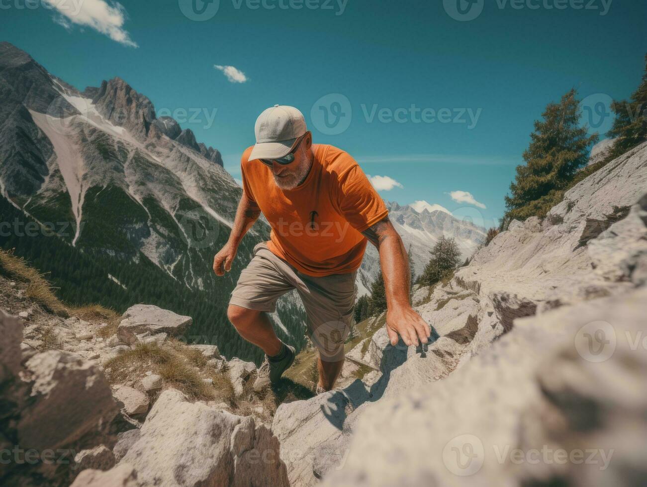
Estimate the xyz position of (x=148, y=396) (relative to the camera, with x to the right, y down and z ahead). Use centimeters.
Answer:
(-247, 216, 389)

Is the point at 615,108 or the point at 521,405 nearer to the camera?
the point at 521,405

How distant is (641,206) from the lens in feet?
3.61

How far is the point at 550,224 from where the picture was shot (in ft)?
44.4

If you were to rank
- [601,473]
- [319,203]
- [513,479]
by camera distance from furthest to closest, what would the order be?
1. [319,203]
2. [513,479]
3. [601,473]

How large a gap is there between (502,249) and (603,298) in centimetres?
1933

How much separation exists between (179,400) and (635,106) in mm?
32671

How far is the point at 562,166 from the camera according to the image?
2348cm

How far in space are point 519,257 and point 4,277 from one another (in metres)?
16.1

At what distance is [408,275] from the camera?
2922mm

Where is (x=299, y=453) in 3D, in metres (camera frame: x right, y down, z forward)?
(-0.29, 2.54, 3.32)

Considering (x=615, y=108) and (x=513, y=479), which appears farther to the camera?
(x=615, y=108)

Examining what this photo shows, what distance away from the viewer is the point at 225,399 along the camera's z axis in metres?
4.50

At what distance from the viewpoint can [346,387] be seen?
4.59m

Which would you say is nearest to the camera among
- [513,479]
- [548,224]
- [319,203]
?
[513,479]

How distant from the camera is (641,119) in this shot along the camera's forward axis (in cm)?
1883

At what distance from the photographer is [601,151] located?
84.7ft

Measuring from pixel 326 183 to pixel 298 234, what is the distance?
942 millimetres

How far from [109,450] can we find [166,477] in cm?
40

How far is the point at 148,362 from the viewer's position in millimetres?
4551

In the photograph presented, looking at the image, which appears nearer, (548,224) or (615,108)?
(548,224)

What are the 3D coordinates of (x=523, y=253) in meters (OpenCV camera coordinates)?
(8.37, 0.43, 11.54)

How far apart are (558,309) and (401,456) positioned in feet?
2.21
